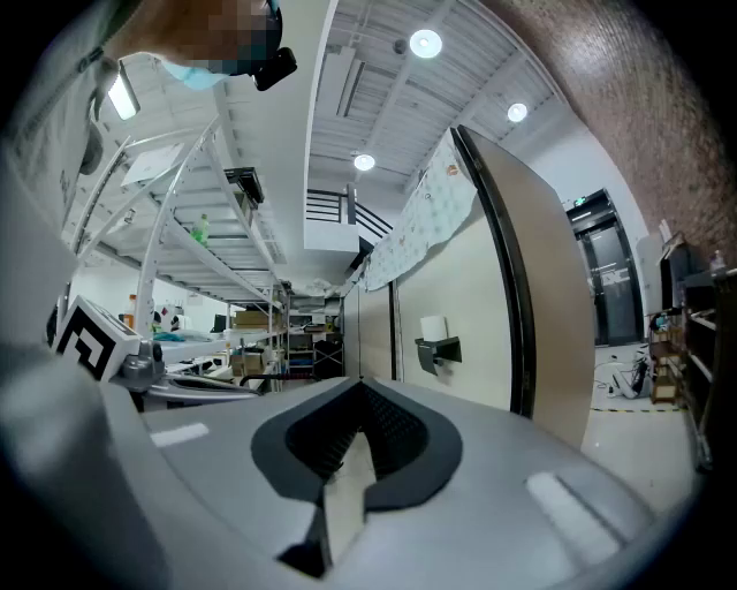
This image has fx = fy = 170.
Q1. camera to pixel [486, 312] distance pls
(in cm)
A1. Pixel [486, 312] sits about 43.7 cm away.

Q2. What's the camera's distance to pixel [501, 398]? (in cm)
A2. 35.4 cm or so.

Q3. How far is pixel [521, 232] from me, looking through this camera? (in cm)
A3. Pixel [521, 232] sits about 35.8 cm away.

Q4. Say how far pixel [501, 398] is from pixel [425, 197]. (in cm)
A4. I get 80.0 cm.

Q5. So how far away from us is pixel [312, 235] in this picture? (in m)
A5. Around 2.912 m.

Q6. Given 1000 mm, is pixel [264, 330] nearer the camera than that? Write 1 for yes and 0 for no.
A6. 0

